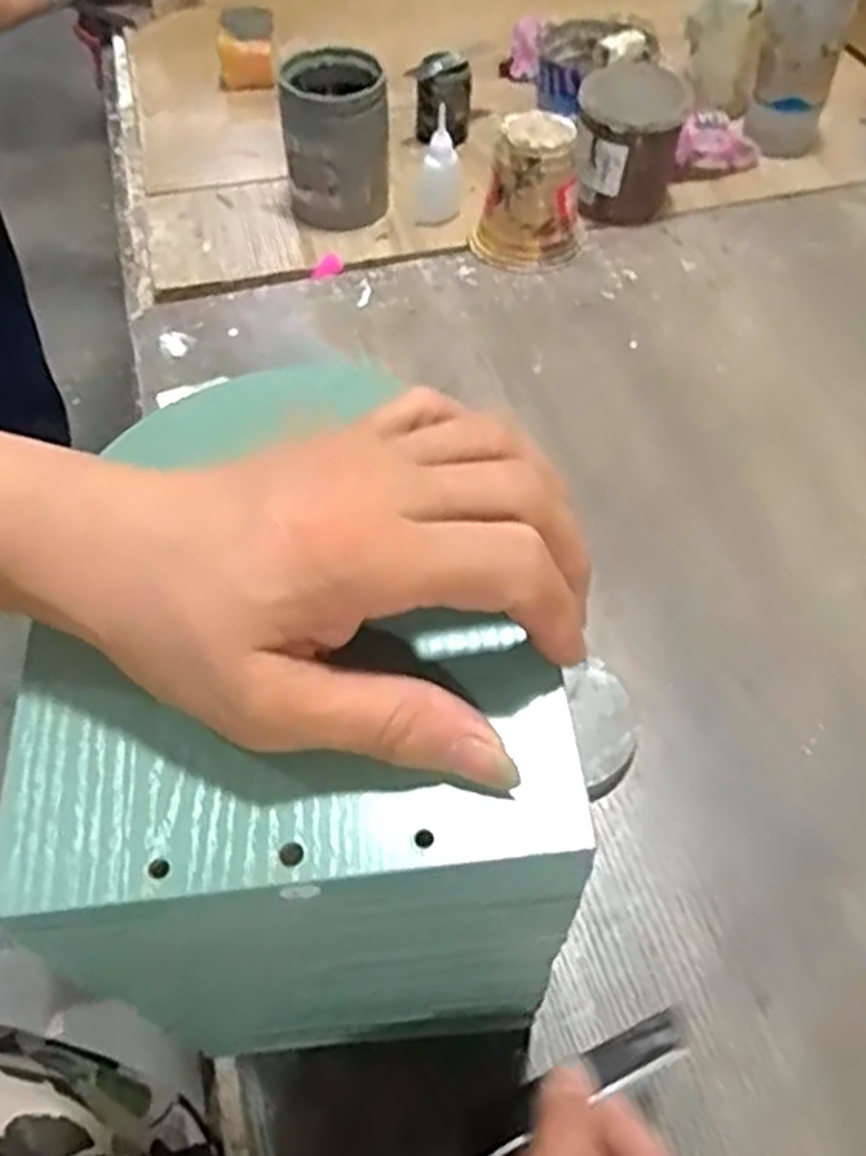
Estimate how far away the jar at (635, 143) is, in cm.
74.0
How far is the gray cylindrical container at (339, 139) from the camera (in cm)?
73.4
